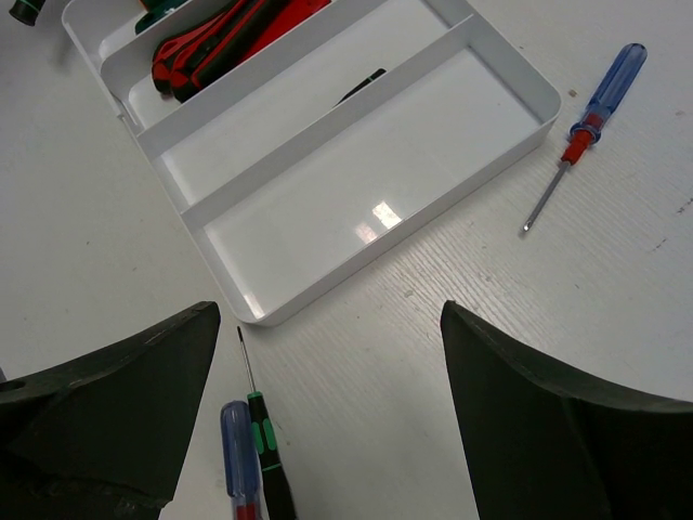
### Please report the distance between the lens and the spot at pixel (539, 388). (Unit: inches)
3.0 inches

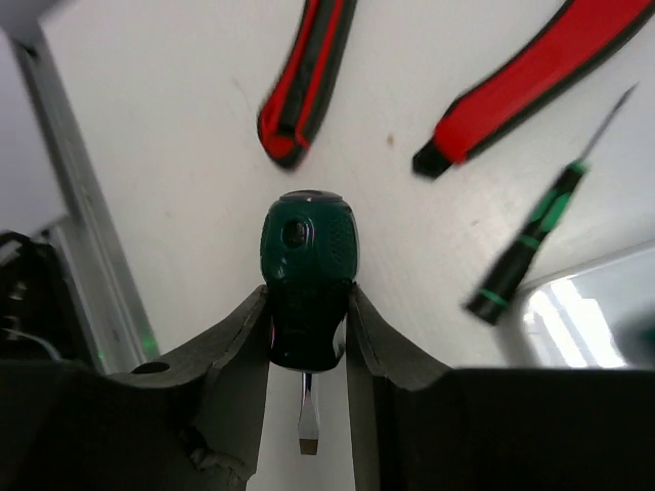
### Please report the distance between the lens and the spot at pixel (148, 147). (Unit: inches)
11.7 inches

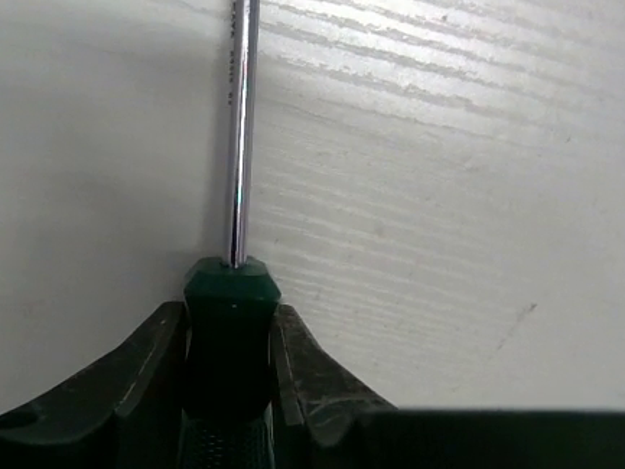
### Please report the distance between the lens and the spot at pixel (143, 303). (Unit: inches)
5.6 inches

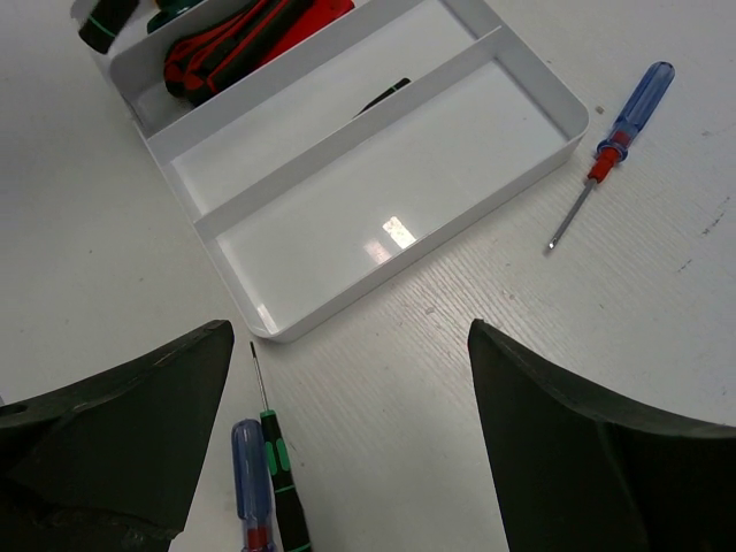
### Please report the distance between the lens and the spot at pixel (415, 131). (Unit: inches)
13.5 inches

